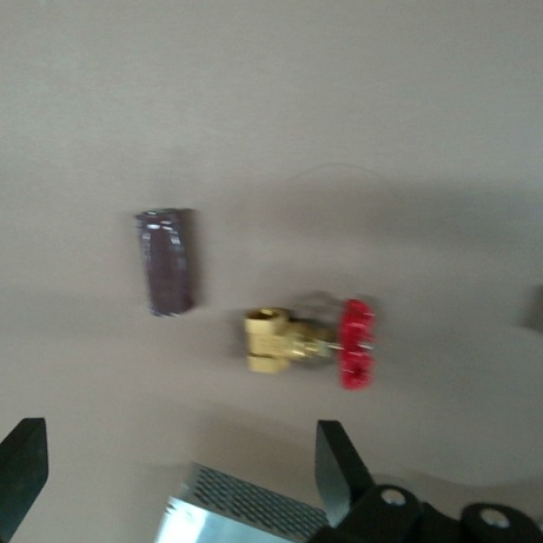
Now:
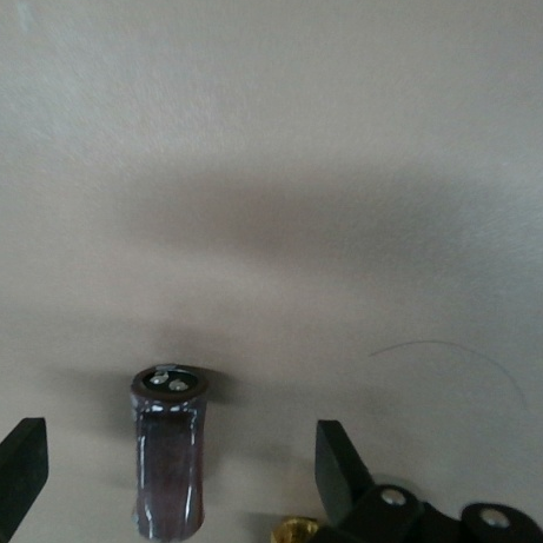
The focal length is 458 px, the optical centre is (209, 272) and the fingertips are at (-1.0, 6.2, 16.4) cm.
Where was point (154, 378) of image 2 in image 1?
[148, 212]
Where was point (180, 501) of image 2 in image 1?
[176, 284]
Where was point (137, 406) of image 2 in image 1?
[139, 225]
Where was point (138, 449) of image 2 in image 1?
[144, 253]
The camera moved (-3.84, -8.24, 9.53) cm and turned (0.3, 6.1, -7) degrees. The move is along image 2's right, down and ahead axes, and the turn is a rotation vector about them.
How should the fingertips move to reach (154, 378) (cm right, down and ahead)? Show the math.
Match in image 1: (148, 212)
Lens distortion: small
Without the rotation = (148, 212) rotated by (-0.3, -6.1, 7) degrees = (106, 203)
Parallax in y = 203 - 378 = -175 px
Pixels from centre = 203 - 272 = -69 px
Depth = (focal length × move down - pixels from centre × move ahead) / parallax = (458 × (-8.24) - (-69) × 9.53) / (-175) = (-3773.92 - (-657.57)) / (-175) = -3116.35 / (-175) = 17.8 cm
Right of the camera = (x - centre x) × depth / focal length = (154 - 209) × 17.8 / 458 = -2.1 cm
Down from the camera = (y - centre y) × depth / focal length = (378 - 272) × 17.8 / 458 = 4.1 cm
From the fingertips = (right, down, depth) - fingertips = (-2.1, 4.1, 17.8) - (-1.0, 6.2, 16.4) = (-1.1, -2.1, 1.4) cm
Would closing now pinch that exact spot? no
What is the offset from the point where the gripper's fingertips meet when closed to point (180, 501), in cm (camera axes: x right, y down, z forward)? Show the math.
Match in image 1: (176, 284)
Lens distortion: small
Without the rotation = (176, 284) rotated by (-0.3, -6.1, 7) degrees = (125, 279)
Parallax in y = 279 - 501 = -222 px
Pixels from centre = 279 - 272 = 7 px
Depth = (focal length × move down - pixels from centre × move ahead) / parallax = (458 × (-8.24) - 7 × 9.53) / (-222) = (-3773.92 - 66.71) / (-222) = -3840.63 / (-222) = 17.3 cm
Right of the camera = (x - centre x) × depth / focal length = (180 - 209) × 17.3 / 458 = -1.1 cm
Down from the camera = (y - centre y) × depth / focal length = (501 - 272) × 17.3 / 458 = 8.7 cm
From the fingertips = (right, down, depth) - fingertips = (-1.1, 8.7, 17.3) - (-1.0, 6.2, 16.4) = (-0.1, 2.5, 0.9) cm
Would closing now pinch that exact spot? no
